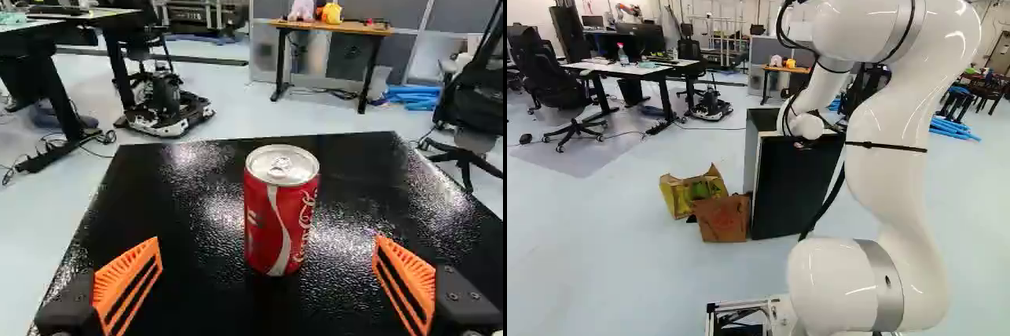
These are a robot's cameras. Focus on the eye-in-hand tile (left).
Measured across, the red can at (x=280, y=214) comes to 0.053 m.
Relative to the camera, the red can at (x=280, y=214) sits at a depth of 0.201 m.
Measured end to end, the red can at (x=280, y=214) is approximately 0.115 m.
